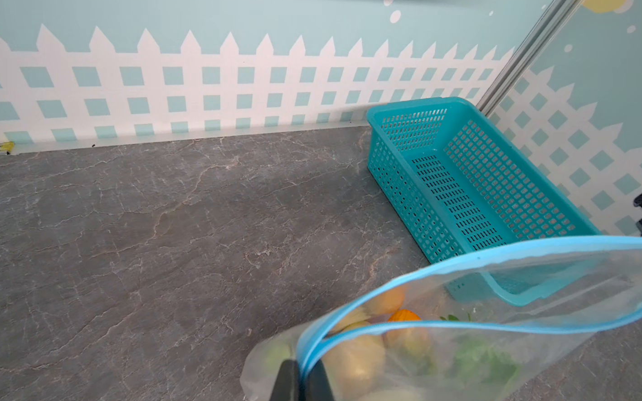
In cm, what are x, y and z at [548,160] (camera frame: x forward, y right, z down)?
(77.3, 53.8, -8.9)

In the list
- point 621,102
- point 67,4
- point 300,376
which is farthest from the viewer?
point 621,102

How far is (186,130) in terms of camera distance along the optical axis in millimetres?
565

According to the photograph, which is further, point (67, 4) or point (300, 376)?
point (67, 4)

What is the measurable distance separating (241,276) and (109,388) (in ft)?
0.59

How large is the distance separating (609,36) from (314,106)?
590 millimetres

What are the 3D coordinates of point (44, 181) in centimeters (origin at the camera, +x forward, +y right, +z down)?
(41.3, -40.3, -2.6)

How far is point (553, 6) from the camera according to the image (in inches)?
27.59

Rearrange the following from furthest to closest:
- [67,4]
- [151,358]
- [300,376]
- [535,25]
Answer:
[535,25]
[67,4]
[151,358]
[300,376]

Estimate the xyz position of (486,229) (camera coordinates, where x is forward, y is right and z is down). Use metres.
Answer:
(0.597, 0.307, 0.052)

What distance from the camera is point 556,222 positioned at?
0.54 metres

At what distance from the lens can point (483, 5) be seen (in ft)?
2.09

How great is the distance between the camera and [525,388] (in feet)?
1.44

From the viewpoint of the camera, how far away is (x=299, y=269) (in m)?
0.45

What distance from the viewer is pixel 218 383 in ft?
1.10

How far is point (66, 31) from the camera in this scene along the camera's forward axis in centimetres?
38.2

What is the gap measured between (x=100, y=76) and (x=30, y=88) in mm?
94

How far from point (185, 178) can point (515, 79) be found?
0.82 m

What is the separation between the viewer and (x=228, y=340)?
36.3cm

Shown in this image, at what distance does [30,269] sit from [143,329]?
157mm

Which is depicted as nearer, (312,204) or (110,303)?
(110,303)

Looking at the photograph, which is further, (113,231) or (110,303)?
(113,231)

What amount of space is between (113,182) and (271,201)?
0.794 ft
